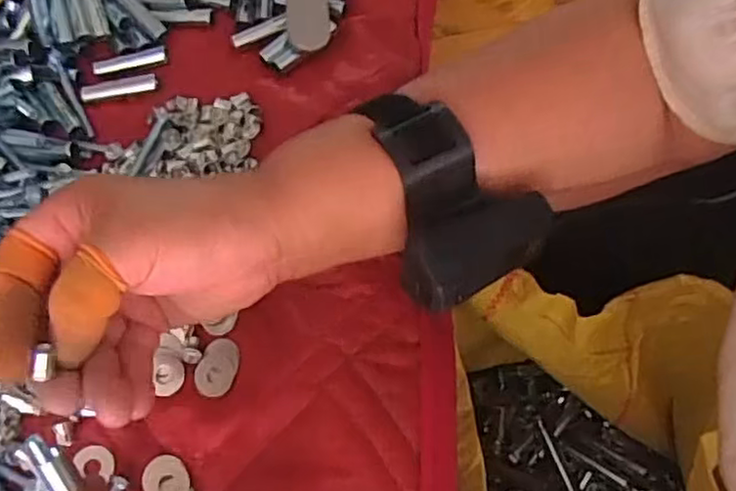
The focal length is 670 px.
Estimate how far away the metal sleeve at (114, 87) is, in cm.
41.8
